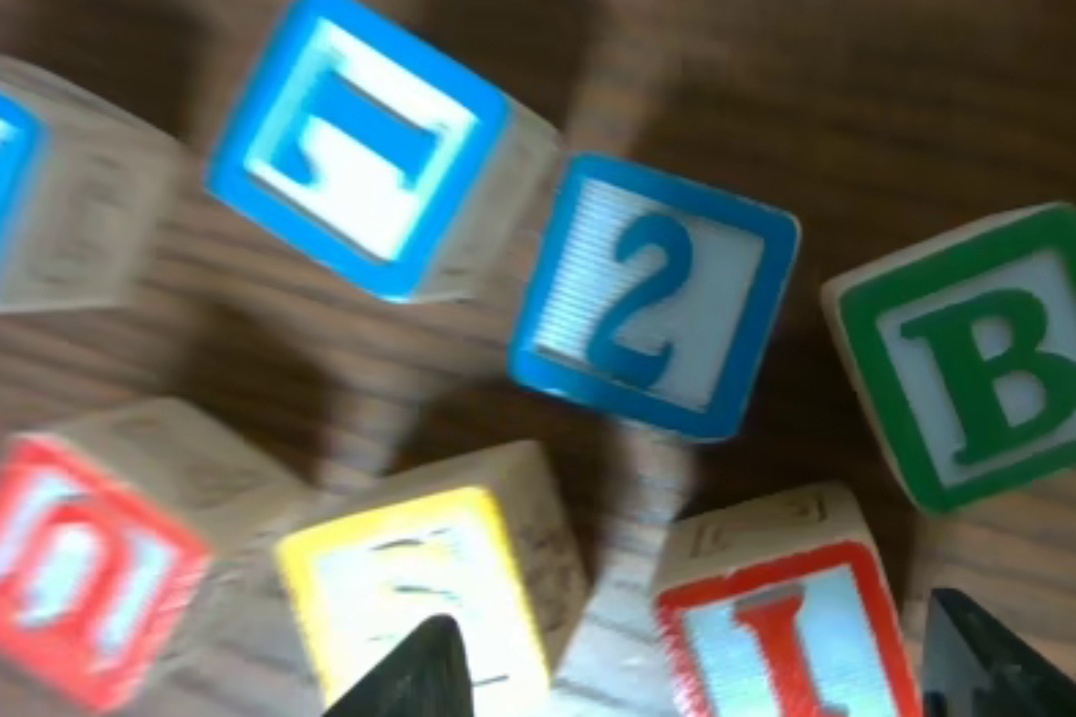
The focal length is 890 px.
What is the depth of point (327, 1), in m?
0.109
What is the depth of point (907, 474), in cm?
10.9
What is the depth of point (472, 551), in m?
0.115
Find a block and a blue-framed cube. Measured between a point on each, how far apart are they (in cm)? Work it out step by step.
Block: at (770, 589), depth ≈ 11.2 cm
Blue-framed cube: at (666, 258), depth ≈ 10.9 cm
Gap in the image plane ≈ 4.3 cm
Depth gap = 11.2 - 10.9 = 0.3 cm
Total distance = √(gap in the image plane² + depth gap²) = √(4.3² + 0.3²) = 4.3 cm
